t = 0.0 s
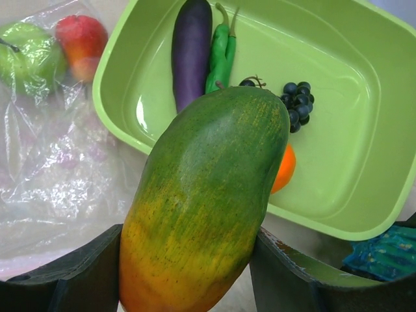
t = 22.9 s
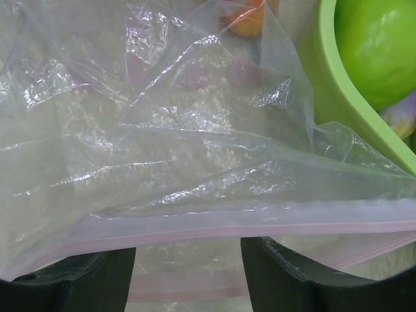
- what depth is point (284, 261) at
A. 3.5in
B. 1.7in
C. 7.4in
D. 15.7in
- A.
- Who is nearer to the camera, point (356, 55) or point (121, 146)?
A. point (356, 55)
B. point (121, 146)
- A.
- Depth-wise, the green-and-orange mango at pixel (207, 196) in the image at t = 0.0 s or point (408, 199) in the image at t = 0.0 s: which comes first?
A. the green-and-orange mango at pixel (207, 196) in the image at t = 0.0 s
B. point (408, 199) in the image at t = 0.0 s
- A.
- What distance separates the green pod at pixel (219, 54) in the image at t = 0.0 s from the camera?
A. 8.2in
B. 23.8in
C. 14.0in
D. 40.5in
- C.
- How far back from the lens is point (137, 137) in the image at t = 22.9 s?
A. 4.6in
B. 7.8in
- B.
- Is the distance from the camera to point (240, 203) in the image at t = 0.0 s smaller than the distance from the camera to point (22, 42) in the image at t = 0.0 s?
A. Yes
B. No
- A.
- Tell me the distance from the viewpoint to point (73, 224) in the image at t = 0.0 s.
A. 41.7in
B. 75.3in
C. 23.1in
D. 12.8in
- D.
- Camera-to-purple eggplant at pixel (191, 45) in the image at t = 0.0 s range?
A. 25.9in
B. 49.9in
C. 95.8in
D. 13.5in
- D.
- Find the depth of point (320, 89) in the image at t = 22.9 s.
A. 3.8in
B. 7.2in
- B.
